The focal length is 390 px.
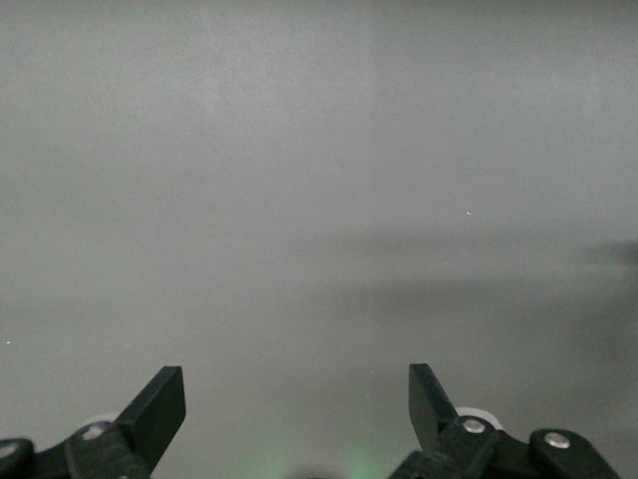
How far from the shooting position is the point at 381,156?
525 mm

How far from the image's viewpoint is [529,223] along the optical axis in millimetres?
546

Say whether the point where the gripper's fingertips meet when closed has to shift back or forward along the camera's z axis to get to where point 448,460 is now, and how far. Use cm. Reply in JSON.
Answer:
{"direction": "back", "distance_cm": 7.6}

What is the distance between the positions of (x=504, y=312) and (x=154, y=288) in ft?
1.73

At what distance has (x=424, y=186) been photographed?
534 millimetres

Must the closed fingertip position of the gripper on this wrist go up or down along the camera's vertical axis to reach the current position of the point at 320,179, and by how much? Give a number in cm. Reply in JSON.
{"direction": "up", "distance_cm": 15.1}

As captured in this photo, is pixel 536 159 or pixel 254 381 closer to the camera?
pixel 536 159

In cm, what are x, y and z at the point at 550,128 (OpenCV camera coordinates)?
(30.7, -15.5, 51.4)

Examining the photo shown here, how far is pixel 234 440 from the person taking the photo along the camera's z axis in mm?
640

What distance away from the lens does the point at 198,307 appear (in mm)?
582

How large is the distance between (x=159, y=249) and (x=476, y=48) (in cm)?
50.9

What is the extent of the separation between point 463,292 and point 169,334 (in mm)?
449

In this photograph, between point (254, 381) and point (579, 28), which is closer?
point (579, 28)

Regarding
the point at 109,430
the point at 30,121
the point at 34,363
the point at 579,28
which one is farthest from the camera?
the point at 34,363

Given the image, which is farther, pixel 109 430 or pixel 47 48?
pixel 47 48

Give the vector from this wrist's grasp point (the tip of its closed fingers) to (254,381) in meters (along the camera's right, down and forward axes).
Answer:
(-0.097, 0.157, 0.448)

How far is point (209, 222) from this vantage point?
0.55 meters

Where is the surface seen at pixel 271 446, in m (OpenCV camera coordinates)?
(-0.084, 0.338, 0.642)

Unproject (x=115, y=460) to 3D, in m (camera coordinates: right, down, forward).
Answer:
(-0.049, 0.051, 0.090)

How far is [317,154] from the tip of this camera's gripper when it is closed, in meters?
0.41

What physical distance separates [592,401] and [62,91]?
909 mm

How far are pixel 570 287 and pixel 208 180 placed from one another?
54.9 centimetres

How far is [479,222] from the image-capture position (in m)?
0.55

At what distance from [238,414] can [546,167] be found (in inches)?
23.46

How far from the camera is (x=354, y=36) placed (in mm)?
488

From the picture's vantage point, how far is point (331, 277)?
0.57 m

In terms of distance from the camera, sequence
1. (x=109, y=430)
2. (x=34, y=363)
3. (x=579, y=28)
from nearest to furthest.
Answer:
1. (x=109, y=430)
2. (x=579, y=28)
3. (x=34, y=363)
